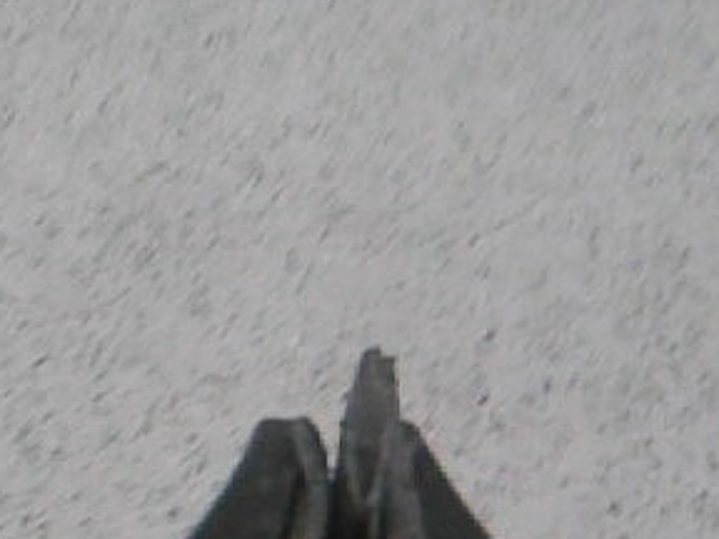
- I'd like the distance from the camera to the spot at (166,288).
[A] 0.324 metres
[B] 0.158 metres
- A
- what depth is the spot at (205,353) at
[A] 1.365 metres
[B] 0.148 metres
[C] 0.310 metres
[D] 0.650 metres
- C
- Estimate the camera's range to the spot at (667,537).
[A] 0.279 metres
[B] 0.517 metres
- A
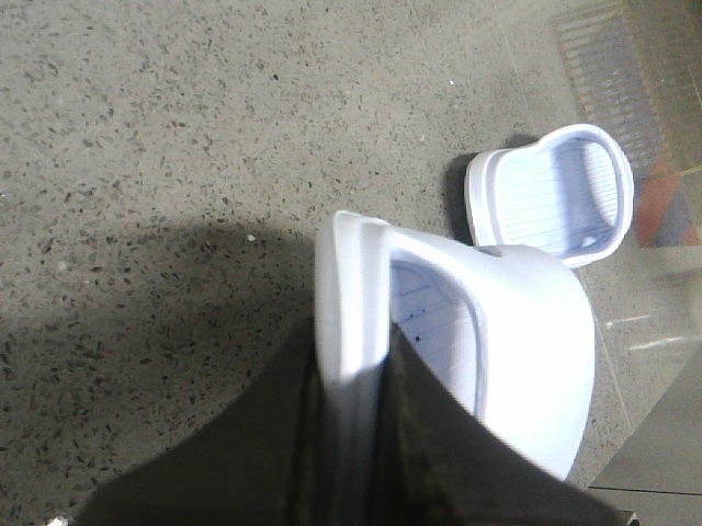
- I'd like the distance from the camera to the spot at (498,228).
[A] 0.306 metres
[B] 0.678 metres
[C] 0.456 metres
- A
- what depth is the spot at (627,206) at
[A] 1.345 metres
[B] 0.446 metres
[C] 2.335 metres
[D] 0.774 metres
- B
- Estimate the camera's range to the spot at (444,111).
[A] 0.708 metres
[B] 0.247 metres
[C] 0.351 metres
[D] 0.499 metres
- C
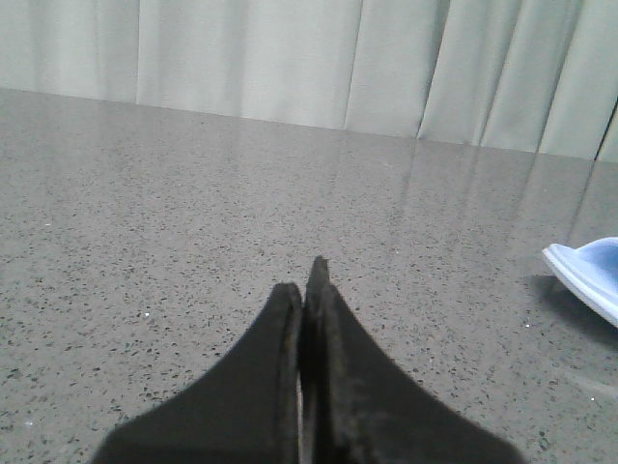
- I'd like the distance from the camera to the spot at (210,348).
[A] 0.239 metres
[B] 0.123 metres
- A
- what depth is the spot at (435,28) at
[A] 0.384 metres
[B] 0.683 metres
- B
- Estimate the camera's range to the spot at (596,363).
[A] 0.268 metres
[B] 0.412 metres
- A
